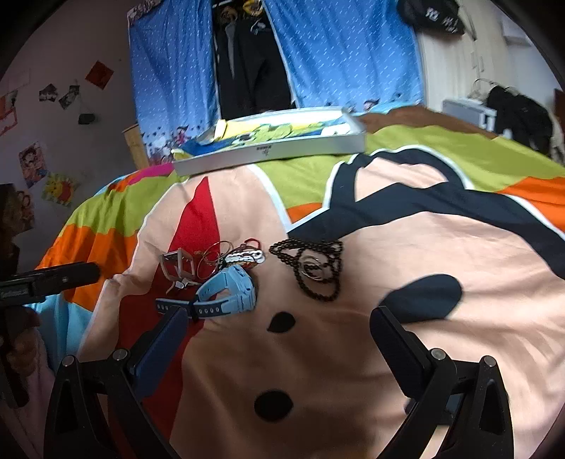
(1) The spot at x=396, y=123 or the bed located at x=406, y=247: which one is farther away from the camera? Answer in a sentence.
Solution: The spot at x=396, y=123 is further.
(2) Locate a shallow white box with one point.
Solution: x=279, y=150
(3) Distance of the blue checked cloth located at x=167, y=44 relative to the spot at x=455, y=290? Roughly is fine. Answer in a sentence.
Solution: This photo doesn't show any blue checked cloth.
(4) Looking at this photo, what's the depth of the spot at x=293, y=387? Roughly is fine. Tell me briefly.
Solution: Roughly 5 in from the viewpoint.
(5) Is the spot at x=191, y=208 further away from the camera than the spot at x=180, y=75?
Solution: no
